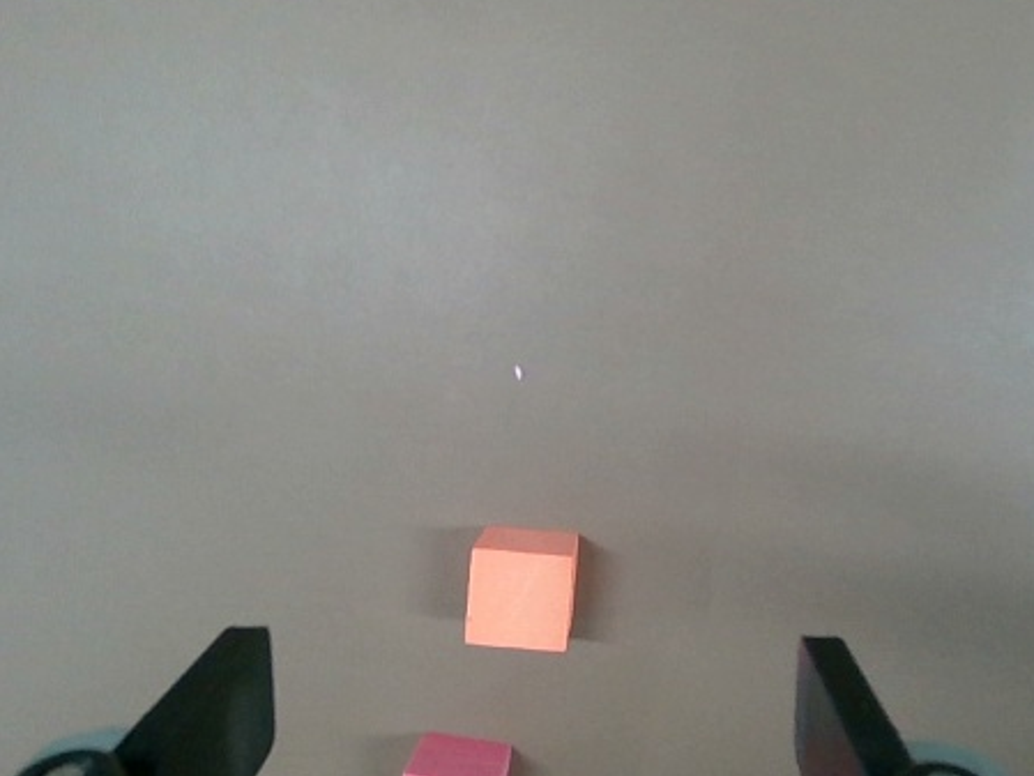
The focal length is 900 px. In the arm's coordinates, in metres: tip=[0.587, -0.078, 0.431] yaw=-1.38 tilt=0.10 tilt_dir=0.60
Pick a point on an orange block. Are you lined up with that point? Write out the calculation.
Orange block: at (521, 581)
Going straight down, the gripper lands at: (606, 441)
Offset right in the picture ≈ -0.052 m
Offset up in the picture ≈ -0.079 m
Picture right, in the arm's axes = (cos(yaw), sin(yaw)) = (cos(-1.38), sin(-1.38)) = (0.190, -0.982)
Picture up, in the arm's axes = (-sin(yaw), cos(yaw)) = (0.982, 0.190)
Move = offset right × picture right + offset up × picture up = -0.052 × (0.190, -0.982) + (-0.079) × (0.982, 0.190) = (-0.087, 0.036) m
New position = tip + move = (0.587, -0.078) + (-0.087, 0.036) = (0.500, -0.042) m
Distance to move = √((-0.087)² + 0.036²) = 0.094 m
Lined up (within 0.02 m)? 0.094 ≥ 0.02, so no
